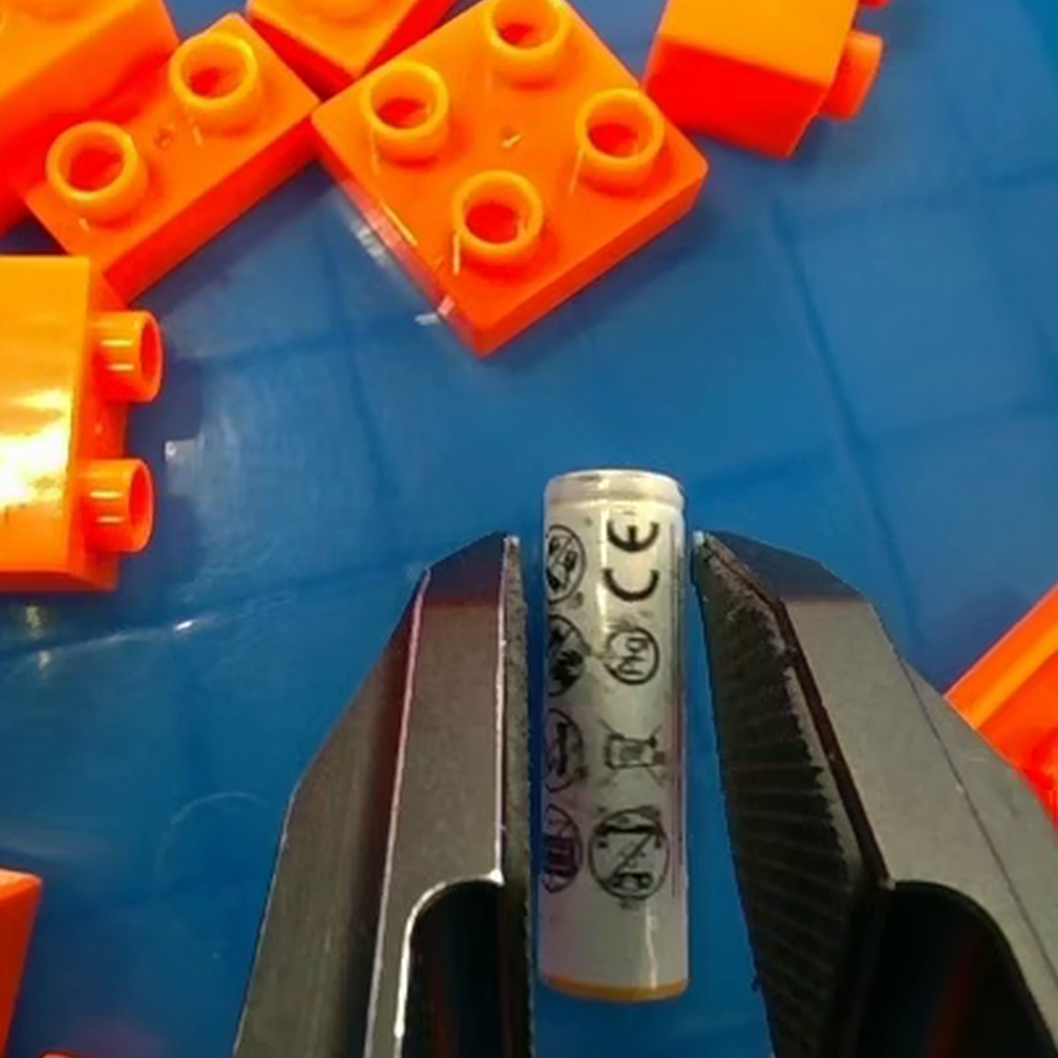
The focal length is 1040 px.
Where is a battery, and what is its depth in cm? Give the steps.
Position in the image: (615, 720)
Opposite edges: (613, 471), (613, 998)
Size in pixels = 998 - 471 = 527 px
Physical size: about 5.1 cm
Distance = focal length * physical size / size in pixels = 1040 * 5.1 / 527 = 10.1 cm
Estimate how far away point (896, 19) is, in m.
0.141
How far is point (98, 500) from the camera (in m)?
0.108
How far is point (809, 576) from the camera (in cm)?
8.6
